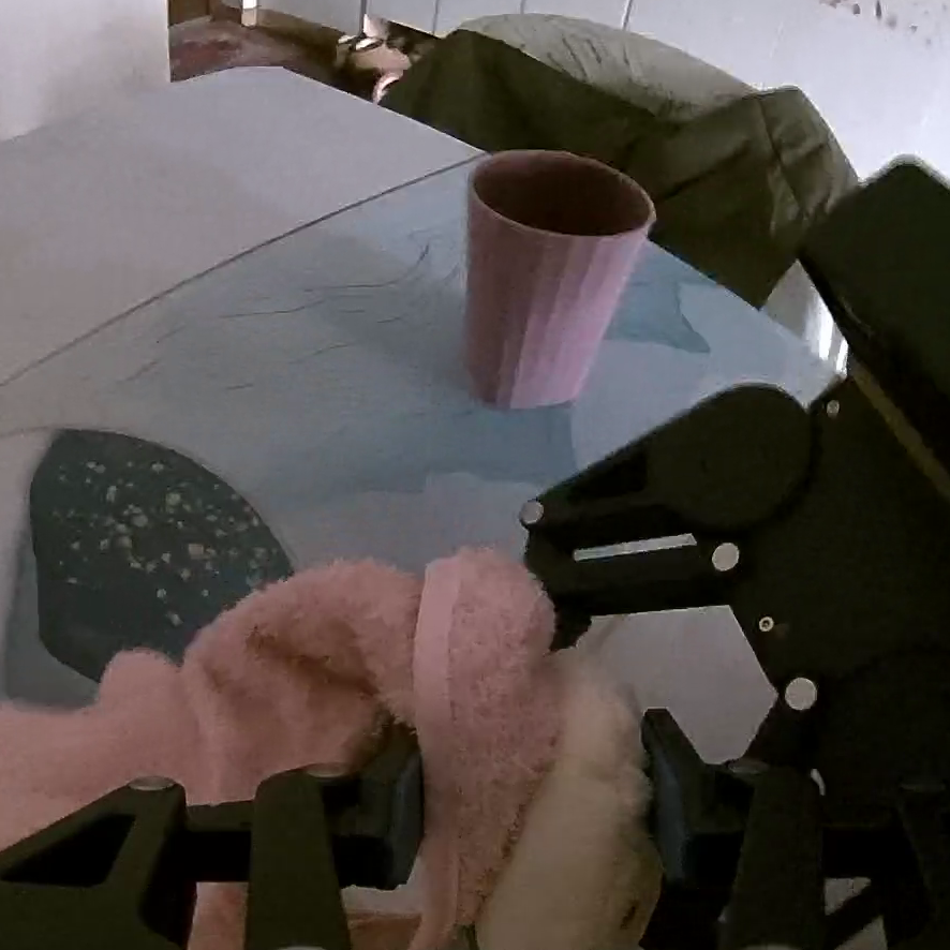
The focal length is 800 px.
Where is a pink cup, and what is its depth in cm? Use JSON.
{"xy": [551, 277], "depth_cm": 30.8}
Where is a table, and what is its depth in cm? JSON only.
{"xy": [10, 255], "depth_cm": 39.3}
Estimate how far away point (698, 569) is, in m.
0.19
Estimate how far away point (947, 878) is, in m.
0.07
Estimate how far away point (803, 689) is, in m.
0.16
